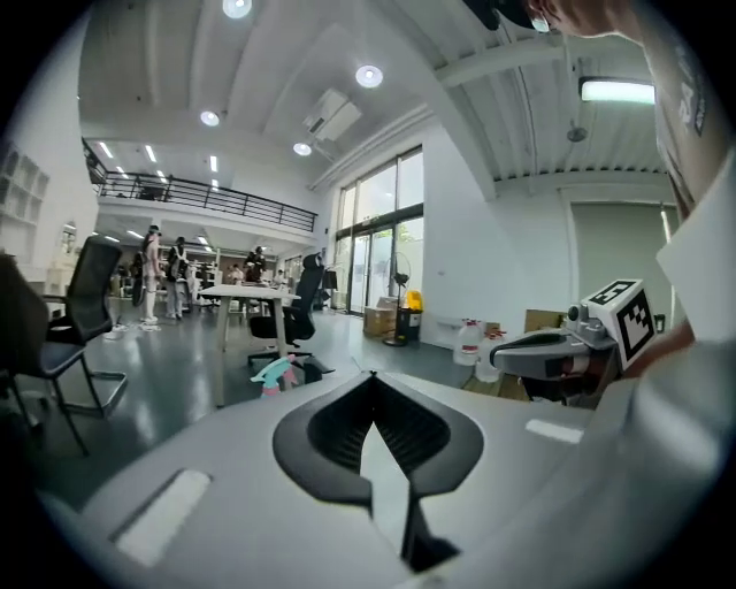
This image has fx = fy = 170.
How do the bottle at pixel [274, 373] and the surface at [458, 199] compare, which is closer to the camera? the bottle at pixel [274, 373]
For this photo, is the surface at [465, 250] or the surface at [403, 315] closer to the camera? the surface at [465, 250]
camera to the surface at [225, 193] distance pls 3.98 metres
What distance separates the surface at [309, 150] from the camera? 4.02 metres
